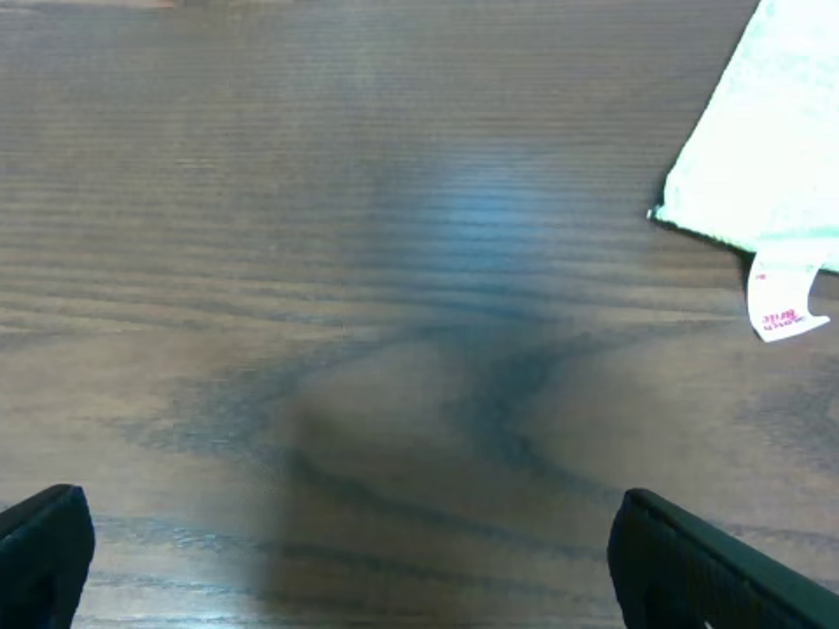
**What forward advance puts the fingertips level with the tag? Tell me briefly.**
Roughly 13.2 centimeters ahead of the tips.

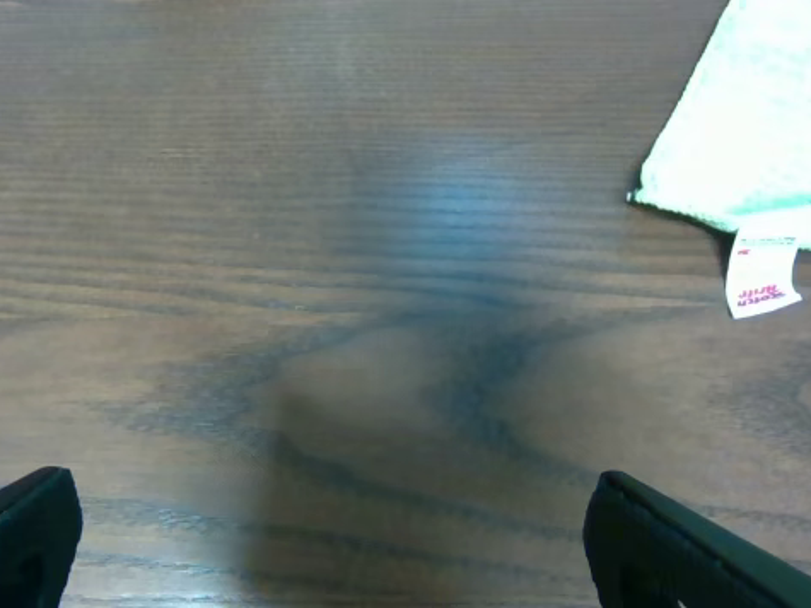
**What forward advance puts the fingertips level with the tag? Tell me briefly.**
Roughly 11.9 centimeters ahead of the tips.

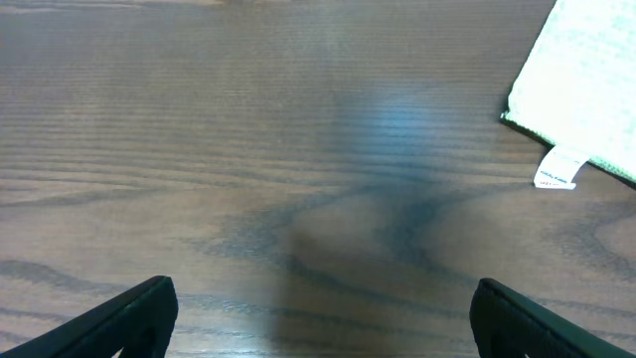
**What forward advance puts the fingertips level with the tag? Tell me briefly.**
Roughly 12.6 centimeters ahead of the tips.

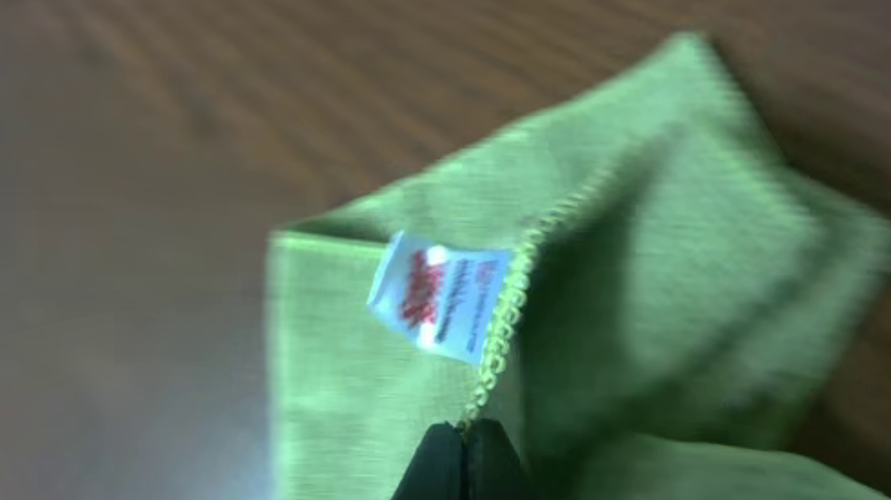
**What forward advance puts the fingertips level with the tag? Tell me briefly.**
Roughly 8.7 centimeters ahead of the tips.

